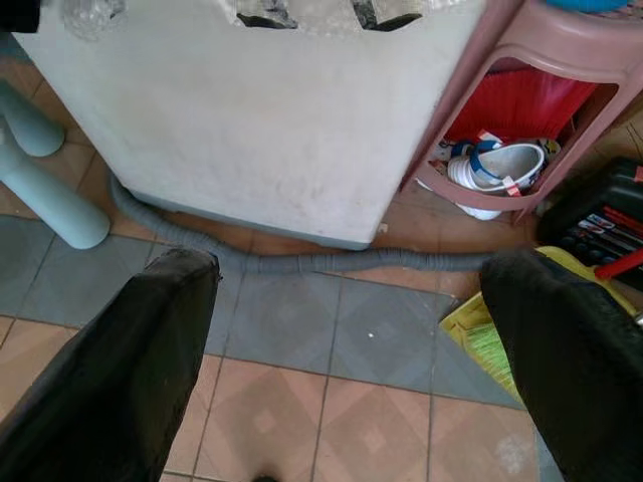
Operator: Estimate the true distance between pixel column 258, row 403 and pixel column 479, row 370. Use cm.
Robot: About 47.3 centimetres.
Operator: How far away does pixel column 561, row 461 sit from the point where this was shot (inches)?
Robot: About 2.9 inches.
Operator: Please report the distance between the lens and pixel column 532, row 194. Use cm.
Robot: About 88.8 centimetres.
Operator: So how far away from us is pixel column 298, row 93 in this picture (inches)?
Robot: About 18.5 inches.
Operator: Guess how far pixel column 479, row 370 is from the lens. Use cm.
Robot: About 86.8 centimetres.
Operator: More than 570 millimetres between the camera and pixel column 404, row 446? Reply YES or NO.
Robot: YES.
